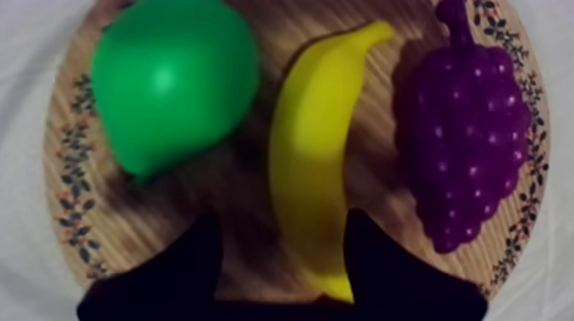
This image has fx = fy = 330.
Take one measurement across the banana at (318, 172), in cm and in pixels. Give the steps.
Actual size ~ 10.6 cm
Edge pixels: (304, 268), (339, 34)
Size in pixels = sqrt((339 - 304)**2 + (268 - 34)**2) = 237 px
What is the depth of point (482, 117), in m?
0.123
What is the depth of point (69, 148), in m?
0.139
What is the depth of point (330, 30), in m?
0.151
